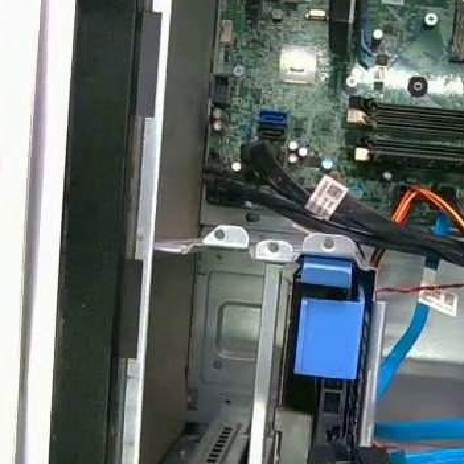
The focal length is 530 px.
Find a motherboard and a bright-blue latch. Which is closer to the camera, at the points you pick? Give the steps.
Motherboard: pixel (384, 61), depth ≈ 30.5 cm
Bright-blue latch: pixel (331, 332), depth ≈ 17.6 cm
Comparison: 17.6 < 30.5
Answer: bright-blue latch
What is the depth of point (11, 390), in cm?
34.7
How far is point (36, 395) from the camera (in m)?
0.347
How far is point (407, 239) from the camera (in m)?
0.251
